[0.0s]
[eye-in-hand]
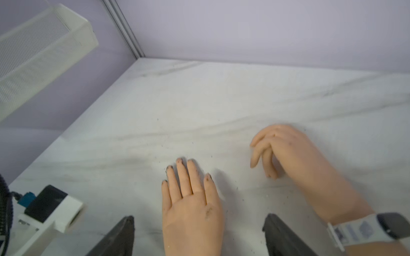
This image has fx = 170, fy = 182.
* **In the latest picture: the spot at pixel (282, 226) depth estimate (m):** 0.08
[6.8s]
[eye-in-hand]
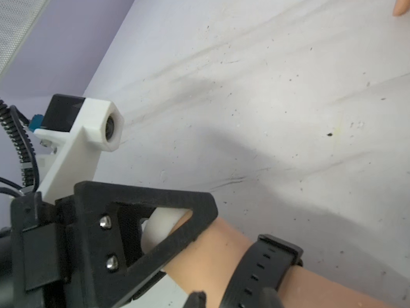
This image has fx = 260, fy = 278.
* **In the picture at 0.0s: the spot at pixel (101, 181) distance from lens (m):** 0.33
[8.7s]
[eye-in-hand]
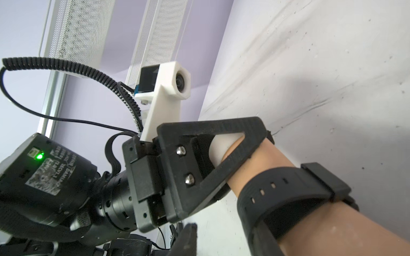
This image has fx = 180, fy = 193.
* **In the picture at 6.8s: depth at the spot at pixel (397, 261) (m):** 0.14
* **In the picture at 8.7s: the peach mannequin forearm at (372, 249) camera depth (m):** 0.07
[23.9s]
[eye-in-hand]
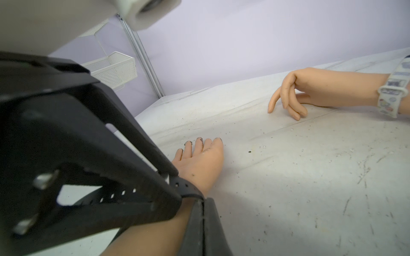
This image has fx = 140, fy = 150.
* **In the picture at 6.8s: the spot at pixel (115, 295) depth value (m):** 0.13
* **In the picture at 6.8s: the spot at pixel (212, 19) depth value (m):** 0.37
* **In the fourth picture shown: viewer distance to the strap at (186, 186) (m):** 0.10
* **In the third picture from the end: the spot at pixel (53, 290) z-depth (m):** 0.13
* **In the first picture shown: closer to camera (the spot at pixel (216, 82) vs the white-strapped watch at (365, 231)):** white-strapped watch at (365, 231)
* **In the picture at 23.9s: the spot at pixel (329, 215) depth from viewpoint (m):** 0.13
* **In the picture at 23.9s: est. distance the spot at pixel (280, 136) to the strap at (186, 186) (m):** 0.19
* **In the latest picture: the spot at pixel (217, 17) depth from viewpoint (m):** 0.47
